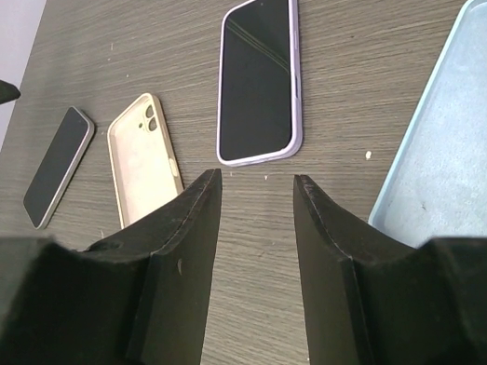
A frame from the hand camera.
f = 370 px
Is the empty light-blue case near (480,114) on the left or right of the gripper as seen in the photo? Answer: right
